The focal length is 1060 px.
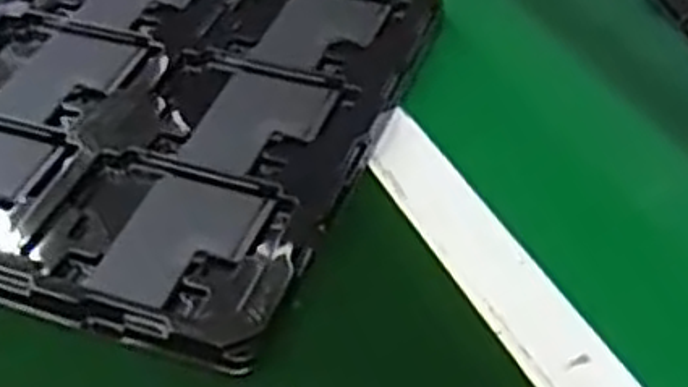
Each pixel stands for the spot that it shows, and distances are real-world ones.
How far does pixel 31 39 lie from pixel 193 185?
0.183m

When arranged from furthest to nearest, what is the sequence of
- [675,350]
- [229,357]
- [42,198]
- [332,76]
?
[675,350], [332,76], [42,198], [229,357]

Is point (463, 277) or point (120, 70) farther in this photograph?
point (120, 70)

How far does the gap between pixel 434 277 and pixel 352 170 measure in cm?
8.7

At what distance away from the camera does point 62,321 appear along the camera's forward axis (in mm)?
510

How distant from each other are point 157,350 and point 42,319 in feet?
0.201

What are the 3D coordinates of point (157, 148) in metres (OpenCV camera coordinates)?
(-0.107, -0.026, 0.600)

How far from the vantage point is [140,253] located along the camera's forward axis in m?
0.542

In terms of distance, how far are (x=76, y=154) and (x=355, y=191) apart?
0.159m

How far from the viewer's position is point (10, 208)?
56.3 cm

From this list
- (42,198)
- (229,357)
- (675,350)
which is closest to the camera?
(229,357)

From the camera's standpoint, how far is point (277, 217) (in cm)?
55.2

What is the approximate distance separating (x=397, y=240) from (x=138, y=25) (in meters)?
0.257

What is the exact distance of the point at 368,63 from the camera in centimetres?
65.9

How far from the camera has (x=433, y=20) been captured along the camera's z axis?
670 millimetres

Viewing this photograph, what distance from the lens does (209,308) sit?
1.676ft

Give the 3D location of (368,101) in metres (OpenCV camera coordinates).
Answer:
(0.014, -0.054, 0.623)

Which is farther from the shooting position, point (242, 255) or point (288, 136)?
point (288, 136)

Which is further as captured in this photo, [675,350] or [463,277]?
[675,350]

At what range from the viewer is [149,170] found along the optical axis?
0.591m

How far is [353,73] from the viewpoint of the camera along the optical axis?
654 millimetres

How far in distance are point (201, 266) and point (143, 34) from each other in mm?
210

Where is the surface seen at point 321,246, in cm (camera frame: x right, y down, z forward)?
(-1.2, 2.7, 54.3)
